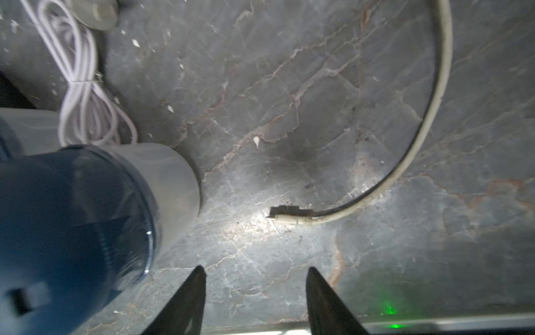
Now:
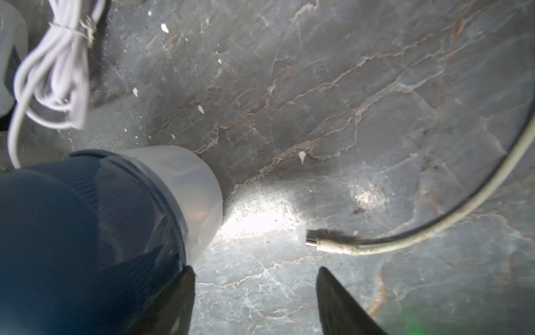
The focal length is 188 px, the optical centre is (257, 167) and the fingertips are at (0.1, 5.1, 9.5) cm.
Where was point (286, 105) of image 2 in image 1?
[238, 97]
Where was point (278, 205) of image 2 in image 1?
[242, 187]
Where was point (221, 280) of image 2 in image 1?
[202, 263]
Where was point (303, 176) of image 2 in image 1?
[259, 159]
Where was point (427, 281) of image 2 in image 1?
[376, 245]
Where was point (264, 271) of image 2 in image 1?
[237, 250]
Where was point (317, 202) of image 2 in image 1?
[274, 181]
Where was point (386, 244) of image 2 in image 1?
[335, 213]
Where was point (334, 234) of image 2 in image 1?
[291, 209]
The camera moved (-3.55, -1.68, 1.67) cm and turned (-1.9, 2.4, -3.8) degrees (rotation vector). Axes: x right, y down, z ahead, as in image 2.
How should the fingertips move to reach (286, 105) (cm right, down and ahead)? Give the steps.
Same point in image 1: (238, 97)
Lens distortion: small
Without the rotation = (238, 97) rotated by (1.9, -2.4, 3.8) degrees = (235, 88)
Parallax in x = 235 − 286 = -51 px
Pixels from centre = 235 − 257 = -22 px
Depth = (focal length × move right − pixels from centre × move ahead) ÷ parallax = (188 × (-3.55) − (-22) × 1.67) ÷ (-51) = (-667.4 − (-36.74)) ÷ (-51) = -630.66 ÷ (-51) = 12.4 cm
Right of the camera ≈ 1.9 cm
Down from the camera ≈ -3.9 cm
From the fingertips = (right, down, depth) − fingertips = (1.9, -3.9, 12.4) − (0.1, 5.1, 9.5) = (1.8, -9.0, 2.9) cm
Between the fingers? no
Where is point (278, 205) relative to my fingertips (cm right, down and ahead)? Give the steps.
Same point in image 1: (242, 187)
Lens distortion: small
Without the rotation = (242, 187) rotated by (1.9, -2.4, 3.8) degrees = (233, 179)
Parallax in x = 233 − 278 = -45 px
Pixels from centre = 233 − 257 = -24 px
Depth = (focal length × move right − pixels from centre × move ahead) ÷ parallax = (188 × (-3.55) − (-24) × 1.67) ÷ (-45) = (-667.4 − (-40.08)) ÷ (-45) = -627.32 ÷ (-45) = 13.9 cm
Right of the camera ≈ 1.5 cm
Down from the camera ≈ 2.6 cm
From the fingertips = (right, down, depth) − fingertips = (1.5, 2.6, 13.9) − (0.1, 5.1, 9.5) = (1.4, -2.5, 4.4) cm
Between the fingers? no
